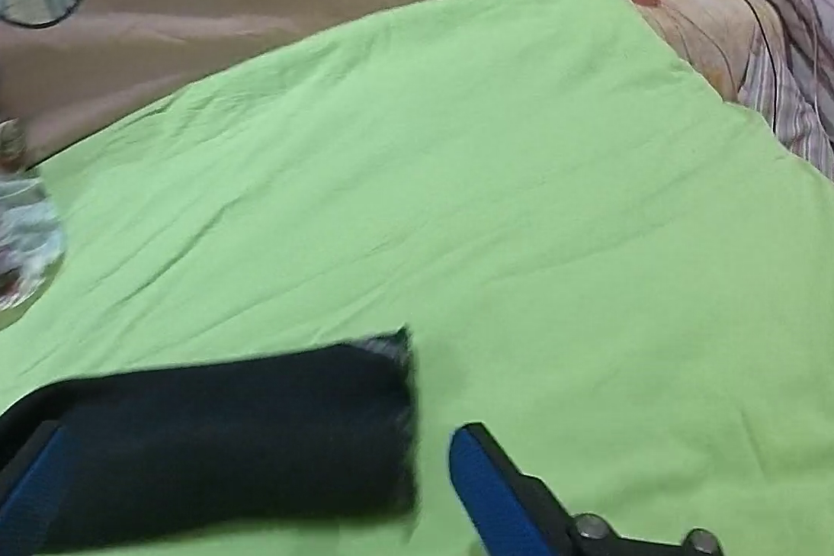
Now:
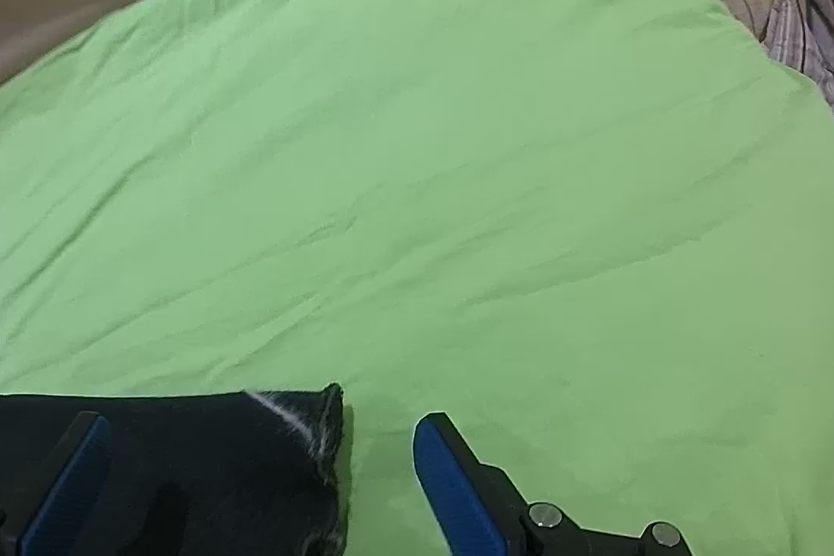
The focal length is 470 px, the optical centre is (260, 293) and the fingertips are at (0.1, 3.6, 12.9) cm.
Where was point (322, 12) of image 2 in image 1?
[369, 89]
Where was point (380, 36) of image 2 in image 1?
[415, 109]
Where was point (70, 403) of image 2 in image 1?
[197, 371]
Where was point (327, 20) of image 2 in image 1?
[374, 97]
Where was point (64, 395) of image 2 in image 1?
[190, 366]
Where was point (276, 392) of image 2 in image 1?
[366, 337]
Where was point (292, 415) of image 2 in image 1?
[379, 347]
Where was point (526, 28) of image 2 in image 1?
[525, 97]
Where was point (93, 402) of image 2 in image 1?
[221, 362]
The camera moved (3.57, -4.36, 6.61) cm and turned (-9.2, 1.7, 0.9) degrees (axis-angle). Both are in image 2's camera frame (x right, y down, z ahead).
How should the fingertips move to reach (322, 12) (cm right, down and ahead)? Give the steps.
Same point in image 1: (369, 89)
Lens distortion: too large to triangulate
Estimated depth ≈ 25.0 cm
Right of the camera ≈ 3.8 cm
Down from the camera ≈ -17.2 cm
From the fingertips = (right, down, depth) - fingertips = (3.8, -17.2, 25.0) - (0.1, 3.6, 12.9) = (3.7, -20.8, 12.1) cm
Is that point where the fingertips would close? no
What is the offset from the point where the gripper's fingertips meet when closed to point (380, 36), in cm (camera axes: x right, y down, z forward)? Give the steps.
Same point in image 1: (415, 109)
Lens distortion: too large to triangulate
Estimated depth ≈ 22.5 cm
Right of the camera ≈ 6.6 cm
Down from the camera ≈ -14.1 cm
From the fingertips = (right, down, depth) - fingertips = (6.6, -14.1, 22.5) - (0.1, 3.6, 12.9) = (6.5, -17.7, 9.6) cm
Is that point where the fingertips would close? no
